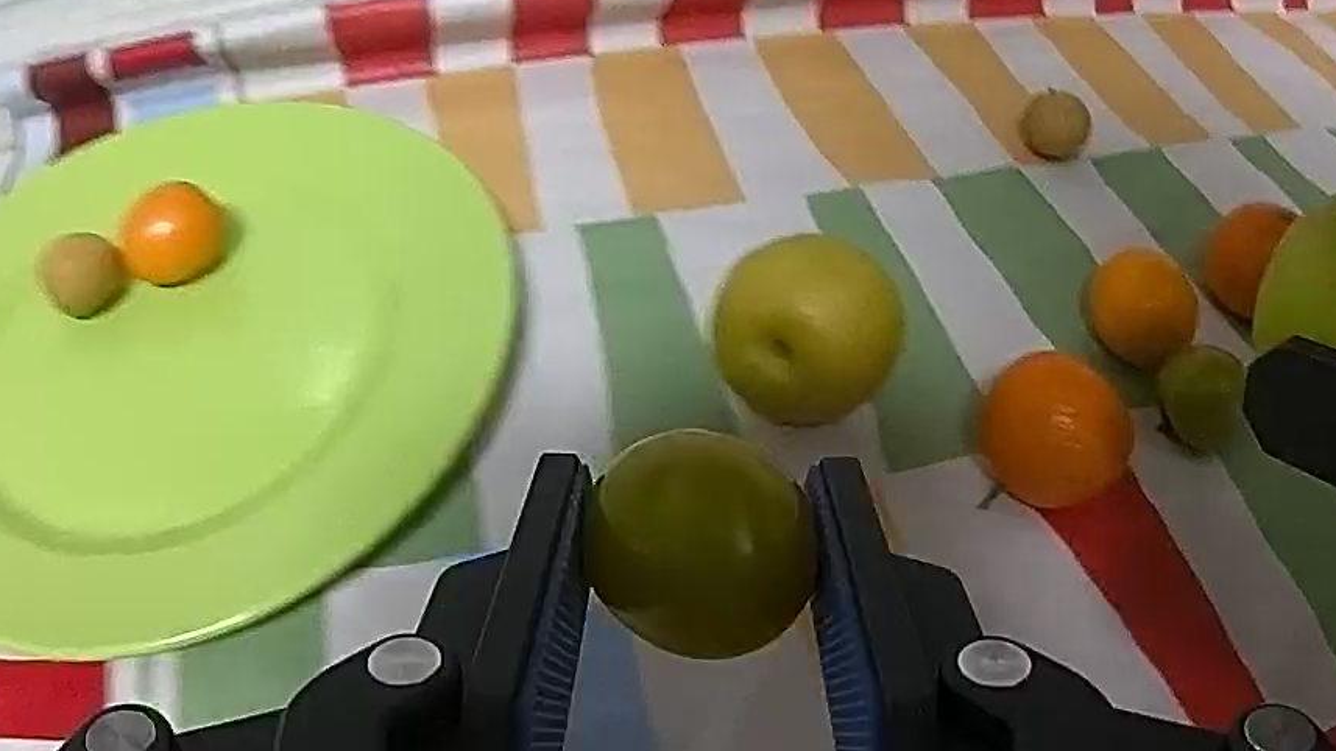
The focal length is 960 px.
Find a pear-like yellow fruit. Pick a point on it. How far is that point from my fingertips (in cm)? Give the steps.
Where the fingertips would meet: pixel (697, 490), depth ≈ 13.1 cm
Pear-like yellow fruit: pixel (806, 329), depth ≈ 23.0 cm
Forward = object depth - fingertip depth = 23.0 - 13.1 = 9.9 cm
Right of the fingertips ≈ 2.6 cm
Down from the fingertips ≈ -1.3 cm
Distance = sqrt(forward^2 + right^2 + down^2) = sqrt(9.9^2 + 2.6^2 + (-1.3)^2) = 10.3 cm
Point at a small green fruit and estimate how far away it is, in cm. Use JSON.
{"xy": [702, 542], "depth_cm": 10.2}
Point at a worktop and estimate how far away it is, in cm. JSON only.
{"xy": [1255, 664], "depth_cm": 19.3}
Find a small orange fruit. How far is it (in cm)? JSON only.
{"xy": [175, 231], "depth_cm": 26.9}
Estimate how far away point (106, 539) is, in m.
0.207
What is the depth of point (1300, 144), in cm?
37.3
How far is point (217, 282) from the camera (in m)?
0.282
